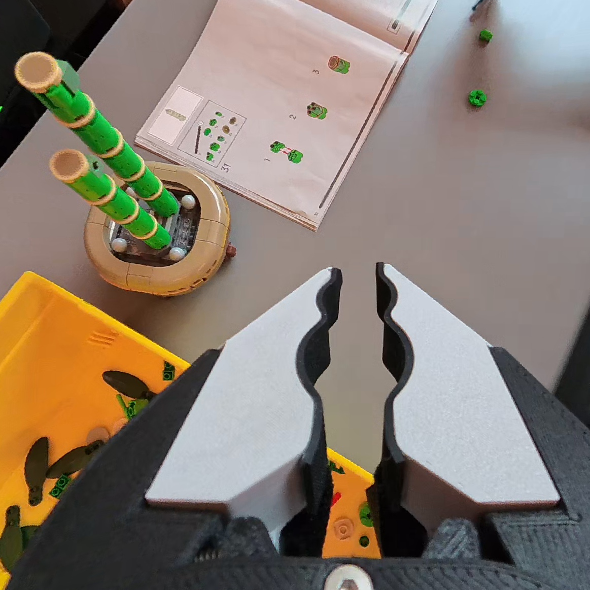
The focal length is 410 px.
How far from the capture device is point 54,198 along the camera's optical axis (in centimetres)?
38.4

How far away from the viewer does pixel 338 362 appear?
13.07 inches

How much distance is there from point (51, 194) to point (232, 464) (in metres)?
0.380

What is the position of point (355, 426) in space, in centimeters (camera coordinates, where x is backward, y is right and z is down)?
(-32.0, 5.3, 10.7)

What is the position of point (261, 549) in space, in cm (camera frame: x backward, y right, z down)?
(-5.8, -0.4, 3.6)

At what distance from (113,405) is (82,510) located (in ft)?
0.965

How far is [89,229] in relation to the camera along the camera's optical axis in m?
0.316

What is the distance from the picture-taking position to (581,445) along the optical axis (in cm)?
6.4

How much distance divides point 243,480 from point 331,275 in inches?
2.80

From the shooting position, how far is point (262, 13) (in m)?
0.391

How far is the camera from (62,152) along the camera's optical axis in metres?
0.213

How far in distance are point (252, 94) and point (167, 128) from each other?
0.265ft

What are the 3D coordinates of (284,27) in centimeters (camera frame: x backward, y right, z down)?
(-38.7, -0.2, -24.2)

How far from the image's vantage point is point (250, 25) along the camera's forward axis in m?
0.392

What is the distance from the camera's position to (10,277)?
373 mm

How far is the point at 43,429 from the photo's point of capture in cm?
33.9
